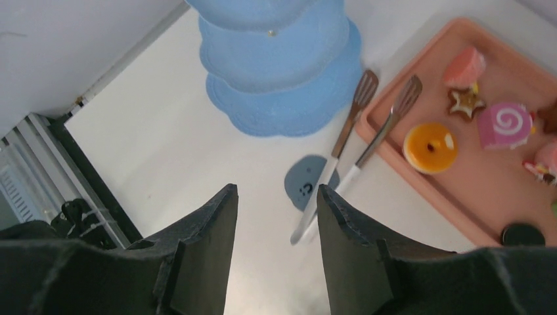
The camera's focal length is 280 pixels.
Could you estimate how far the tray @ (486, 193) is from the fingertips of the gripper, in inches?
Around 14.5 inches, I'd say.
